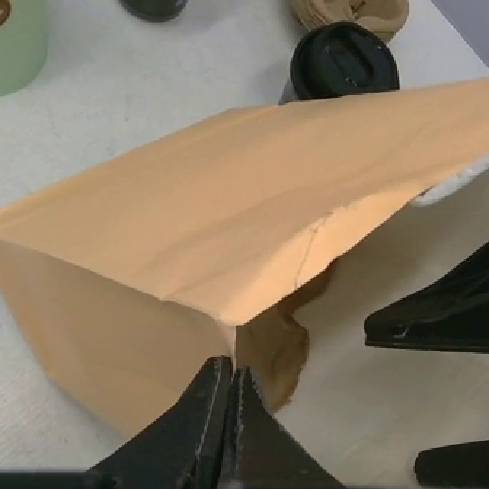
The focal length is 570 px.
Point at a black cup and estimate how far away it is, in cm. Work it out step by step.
Location: (338, 61)
Edges: (290, 65), (391, 52)
Apparent size = sqrt((391 - 290)**2 + (65 - 52)**2) = 102 px
True size ~ 8.0 cm
Distance from the camera = focal length * true size / apparent size = 570 * 8.0 / 102 = 44.7 cm
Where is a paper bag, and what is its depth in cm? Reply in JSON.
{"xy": [160, 259], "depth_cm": 18.2}
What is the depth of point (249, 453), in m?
0.086
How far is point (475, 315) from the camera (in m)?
0.160
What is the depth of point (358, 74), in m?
0.420
